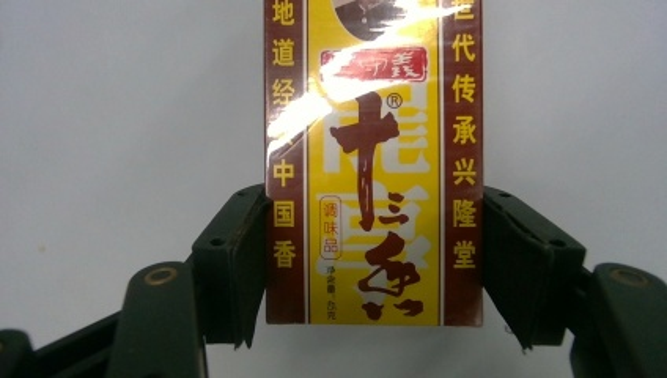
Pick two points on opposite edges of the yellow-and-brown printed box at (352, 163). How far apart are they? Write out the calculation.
Actual span ≈ 5.1 cm
Endpoints: (266, 163), (480, 163)
Span in the image = 480 − 266 = 214 px
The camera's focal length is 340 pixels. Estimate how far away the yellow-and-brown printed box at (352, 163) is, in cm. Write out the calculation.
Depth = focal length × actual span ÷ span in the image = 340 × 5.1 ÷ 214 = 8.1 cm
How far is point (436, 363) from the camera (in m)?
0.12
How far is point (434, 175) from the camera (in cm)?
8.1
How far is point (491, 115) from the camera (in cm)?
11.7
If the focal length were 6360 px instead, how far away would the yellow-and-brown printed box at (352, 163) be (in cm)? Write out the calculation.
Depth = focal length × actual span ÷ span in the image = 6360 × 5.1 ÷ 214 = 151.6 cm
